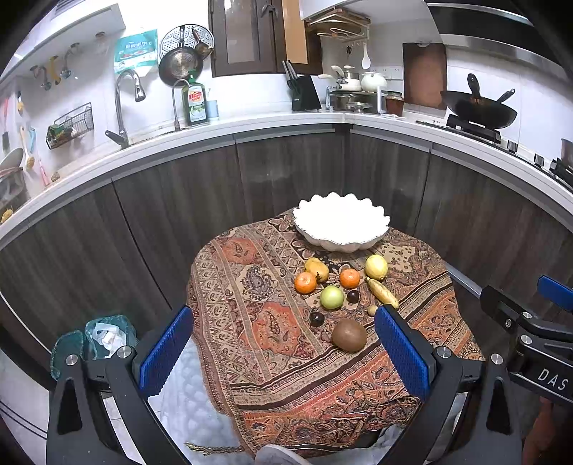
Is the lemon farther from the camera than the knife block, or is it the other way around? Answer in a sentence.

From the camera's viewpoint, the farther of the lemon and the knife block is the knife block.

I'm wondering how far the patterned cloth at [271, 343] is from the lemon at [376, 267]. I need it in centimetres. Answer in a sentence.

Measured in 3D, the distance from the lemon to the patterned cloth is 28.1 cm.

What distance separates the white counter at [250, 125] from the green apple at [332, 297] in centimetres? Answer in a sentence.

The straight-line distance between the white counter and the green apple is 53.2 cm.

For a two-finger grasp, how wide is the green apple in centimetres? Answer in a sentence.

The width across the green apple works out to 5.1 cm.

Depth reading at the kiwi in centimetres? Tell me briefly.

The camera is separated from the kiwi by 33.3 cm.

